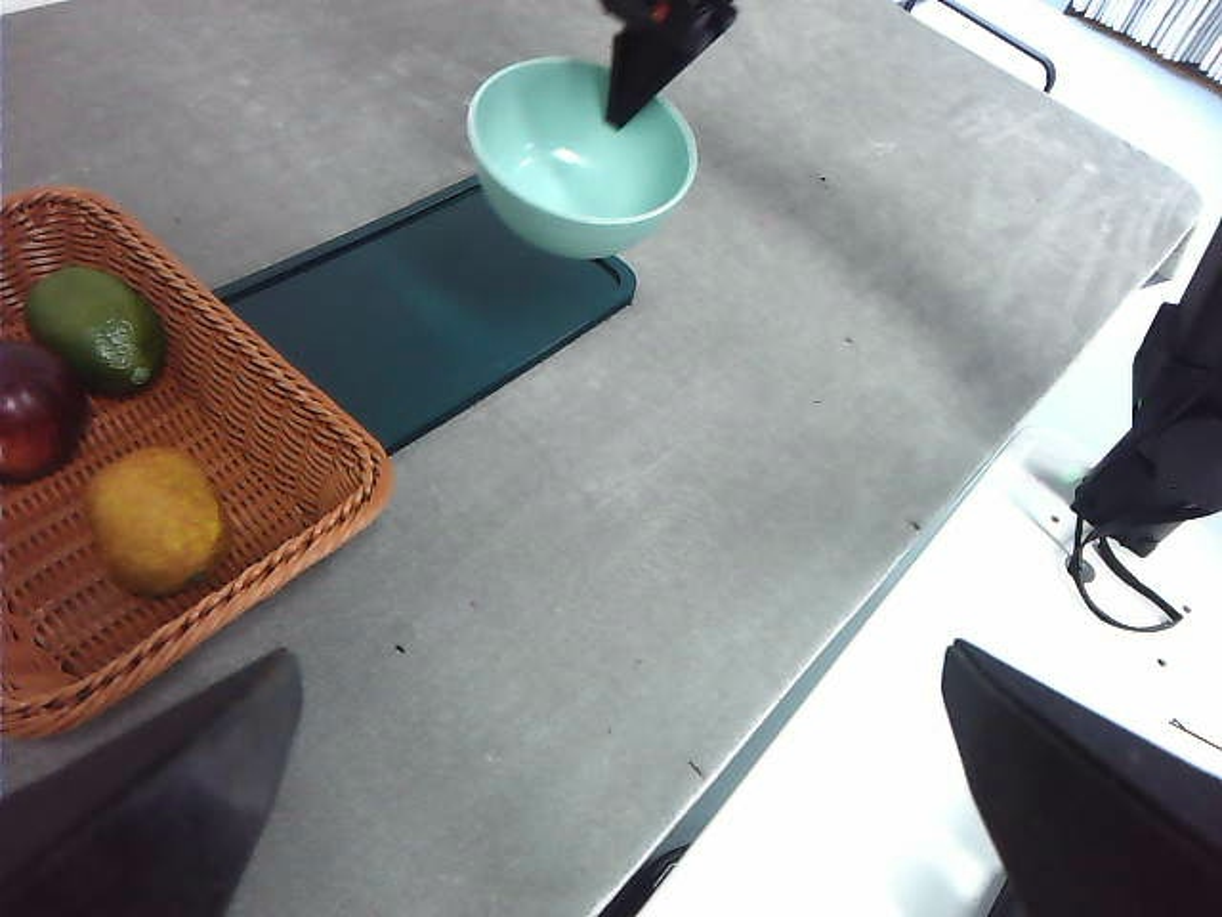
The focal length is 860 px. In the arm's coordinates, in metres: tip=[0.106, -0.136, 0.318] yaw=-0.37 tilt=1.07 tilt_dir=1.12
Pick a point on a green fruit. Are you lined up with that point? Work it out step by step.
Green fruit: pixel (96, 329)
Going straight down, the gripper lands: below the picture
Offset right in the picture: about -0.243 m
Offset up in the picture: about 0.284 m
Picture right, in the arm's axes = (cos(yaw), sin(yaw)) = (cos(-0.37), sin(-0.37)) = (0.932, -0.362)
Picture up, in the arm's axes = (-sin(yaw), cos(yaw)) = (0.362, 0.932)
Move = offset right * picture right + offset up * picture up = -0.243 * (0.932, -0.362) + 0.284 * (0.362, 0.932) = (-0.124, 0.353) m
New position = tip + move = (0.106, -0.136) + (-0.124, 0.353) = (-0.018, 0.217) m
Length of the move = sqrt((-0.124)^2 + 0.353^2) = 0.374 m
Lined up (within 0.02 m)? 0.374 >= 0.02, so no
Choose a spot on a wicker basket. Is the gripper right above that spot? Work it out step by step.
Wicker basket: pixel (289, 411)
Going straight down, the gripper lands: below the picture
Offset right in the picture: about -0.141 m
Offset up in the picture: about 0.251 m
Picture right, in the arm's axes = (cos(yaw), sin(yaw)) = (cos(-0.37), sin(-0.37)) = (0.932, -0.362)
Picture up, in the arm's axes = (-sin(yaw), cos(yaw)) = (0.362, 0.932)
Move = offset right * picture right + offset up * picture up = -0.141 * (0.932, -0.362) + 0.251 * (0.362, 0.932) = (-0.041, 0.285) m
New position = tip + move = (0.106, -0.136) + (-0.041, 0.285) = (0.065, 0.149) m
Length of the move = sqrt((-0.041)^2 + 0.285^2) = 0.288 m
Lined up (within 0.02 m)? 0.288 >= 0.02, so no
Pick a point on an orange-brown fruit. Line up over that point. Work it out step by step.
Orange-brown fruit: pixel (153, 522)
Going straight down, the gripper lands: below the picture
Offset right in the picture: about -0.183 m
Offset up in the picture: about 0.177 m
Picture right, in the arm's axes = (cos(yaw), sin(yaw)) = (cos(-0.37), sin(-0.37)) = (0.932, -0.362)
Picture up, in the arm's axes = (-sin(yaw), cos(yaw)) = (0.362, 0.932)
Move = offset right * picture right + offset up * picture up = -0.183 * (0.932, -0.362) + 0.177 * (0.362, 0.932) = (-0.106, 0.231) m
New position = tip + move = (0.106, -0.136) + (-0.106, 0.231) = (0.000, 0.095) m
Length of the move = sqrt((-0.106)^2 + 0.231^2) = 0.254 m
Lined up before the move (within 0.02 m)? 0.254 >= 0.02, so no
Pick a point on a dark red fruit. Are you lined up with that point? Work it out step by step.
Dark red fruit: pixel (31, 405)
Going straight down, the gripper lands: below the picture
Offset right in the picture: about -0.253 m
Offset up in the picture: about 0.230 m
Picture right, in the arm's axes = (cos(yaw), sin(yaw)) = (cos(-0.37), sin(-0.37)) = (0.932, -0.362)
Picture up, in the arm's axes = (-sin(yaw), cos(yaw)) = (0.362, 0.932)
Move = offset right * picture right + offset up * picture up = -0.253 * (0.932, -0.362) + 0.230 * (0.362, 0.932) = (-0.153, 0.306) m
New position = tip + move = (0.106, -0.136) + (-0.153, 0.306) = (-0.047, 0.170) m
Length of the move = sqrt((-0.153)^2 + 0.306^2) = 0.342 m
Lined up (within 0.02 m)? 0.342 >= 0.02, so no
